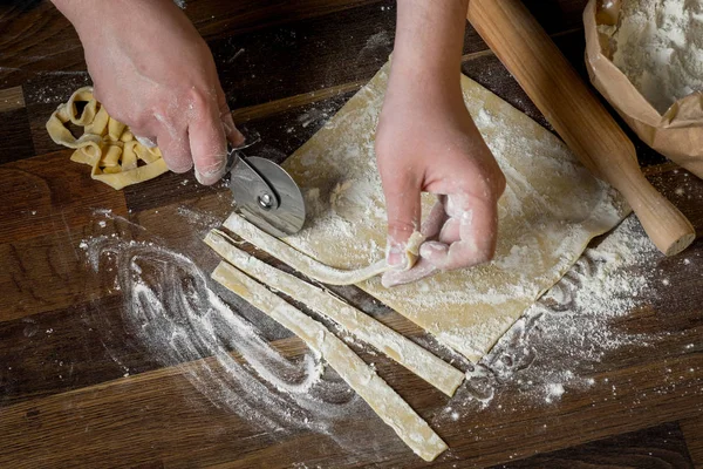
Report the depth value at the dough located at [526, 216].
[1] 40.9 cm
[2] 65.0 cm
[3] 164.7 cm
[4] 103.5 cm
[4] 103.5 cm

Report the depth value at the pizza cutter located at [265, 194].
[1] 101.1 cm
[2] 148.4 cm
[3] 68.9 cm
[1] 101.1 cm

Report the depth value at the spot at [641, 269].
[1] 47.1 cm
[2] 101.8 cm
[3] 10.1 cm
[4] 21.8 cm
[2] 101.8 cm

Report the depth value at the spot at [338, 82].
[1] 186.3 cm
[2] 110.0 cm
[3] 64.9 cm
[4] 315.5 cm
[2] 110.0 cm

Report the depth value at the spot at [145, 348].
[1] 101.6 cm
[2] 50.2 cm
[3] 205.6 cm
[1] 101.6 cm

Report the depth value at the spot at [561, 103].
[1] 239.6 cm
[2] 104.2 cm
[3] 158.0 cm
[2] 104.2 cm

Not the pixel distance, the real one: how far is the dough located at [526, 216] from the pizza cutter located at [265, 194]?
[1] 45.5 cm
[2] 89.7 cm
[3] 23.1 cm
[3] 23.1 cm

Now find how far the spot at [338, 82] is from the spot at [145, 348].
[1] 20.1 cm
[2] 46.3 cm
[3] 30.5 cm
[3] 30.5 cm

